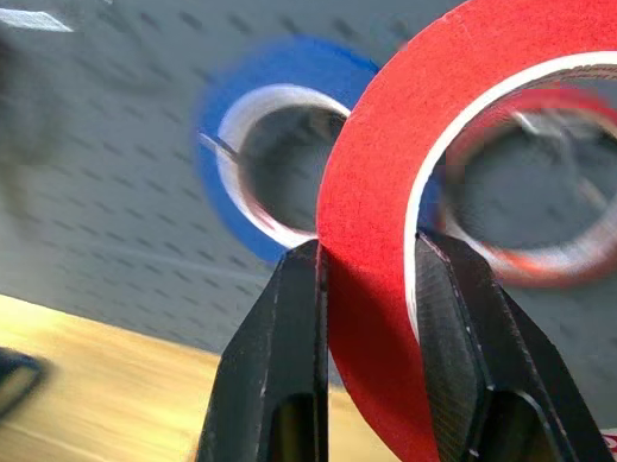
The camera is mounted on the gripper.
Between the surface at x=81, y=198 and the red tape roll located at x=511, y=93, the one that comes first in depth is the red tape roll located at x=511, y=93.
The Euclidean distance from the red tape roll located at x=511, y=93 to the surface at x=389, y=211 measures 1.3 in.
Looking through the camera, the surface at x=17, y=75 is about 10.2 in away.
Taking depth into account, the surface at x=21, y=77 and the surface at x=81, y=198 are 3.3 in apart.
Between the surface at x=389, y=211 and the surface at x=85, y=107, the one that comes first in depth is the surface at x=389, y=211.
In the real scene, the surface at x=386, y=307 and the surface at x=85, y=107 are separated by 9.1 in, point to point.
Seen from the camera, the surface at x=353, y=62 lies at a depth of 7.3 in.
